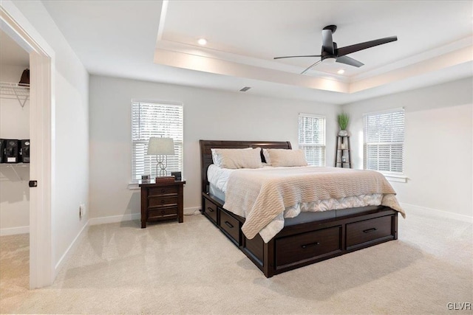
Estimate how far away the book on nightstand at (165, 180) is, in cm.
343.0
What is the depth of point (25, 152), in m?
2.963
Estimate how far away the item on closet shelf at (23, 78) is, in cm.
297.7
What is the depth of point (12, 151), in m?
2.904
